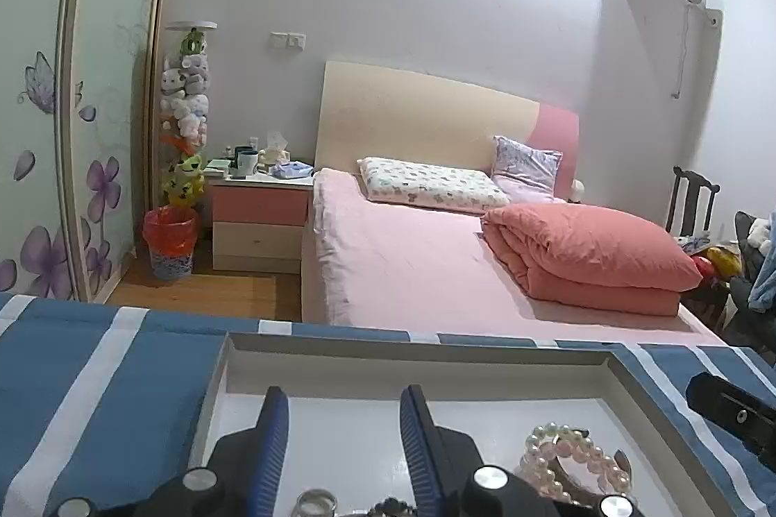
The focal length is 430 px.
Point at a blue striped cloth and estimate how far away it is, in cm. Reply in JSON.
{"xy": [97, 417], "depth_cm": 23.6}
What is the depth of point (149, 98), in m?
1.785
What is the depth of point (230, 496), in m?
0.074
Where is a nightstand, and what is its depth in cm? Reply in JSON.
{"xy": [259, 213], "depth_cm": 187.6}
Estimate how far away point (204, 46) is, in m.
1.667
